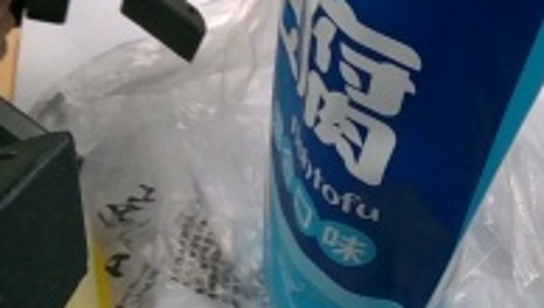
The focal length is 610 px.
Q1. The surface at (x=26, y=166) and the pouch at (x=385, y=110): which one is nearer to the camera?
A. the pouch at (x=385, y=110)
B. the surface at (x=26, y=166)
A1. B

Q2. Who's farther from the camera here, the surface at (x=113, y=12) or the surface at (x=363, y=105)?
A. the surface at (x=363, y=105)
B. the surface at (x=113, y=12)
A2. B

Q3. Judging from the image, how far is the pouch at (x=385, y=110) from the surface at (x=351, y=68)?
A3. 1.0 centimetres.

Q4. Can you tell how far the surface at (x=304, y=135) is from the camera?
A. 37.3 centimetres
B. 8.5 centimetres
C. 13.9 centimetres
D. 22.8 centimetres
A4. C

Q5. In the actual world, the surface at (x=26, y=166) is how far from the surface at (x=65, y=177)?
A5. 0.8 centimetres.

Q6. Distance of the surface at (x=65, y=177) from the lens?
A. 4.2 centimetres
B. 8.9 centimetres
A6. B

